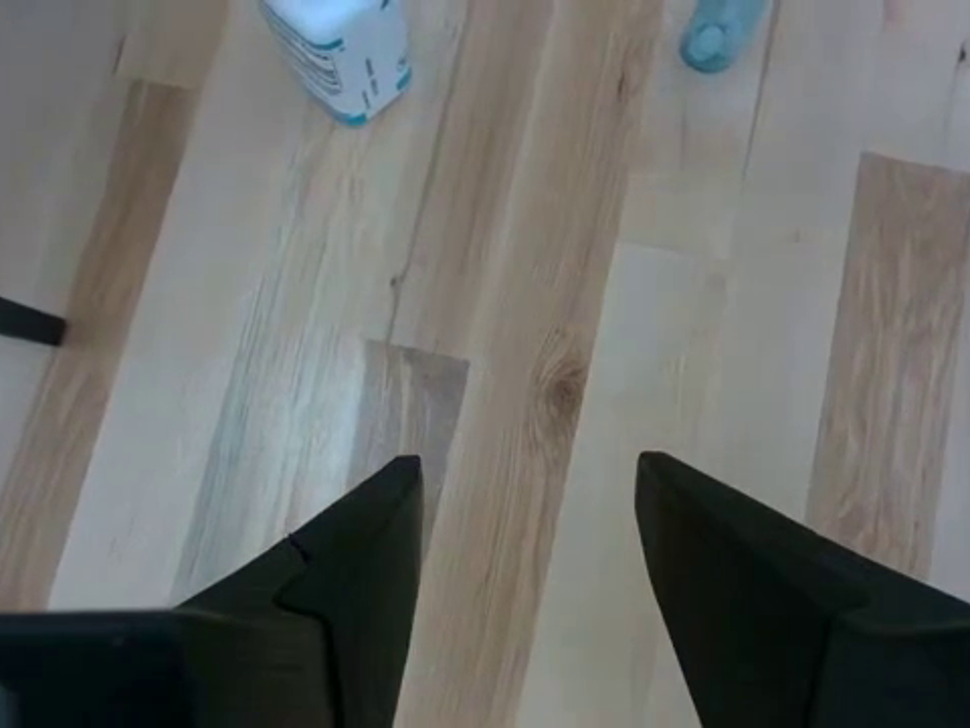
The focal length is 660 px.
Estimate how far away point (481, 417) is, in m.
0.243
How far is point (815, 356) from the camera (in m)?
0.244
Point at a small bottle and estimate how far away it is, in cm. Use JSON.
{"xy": [344, 37], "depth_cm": 20.8}
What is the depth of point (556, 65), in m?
0.263
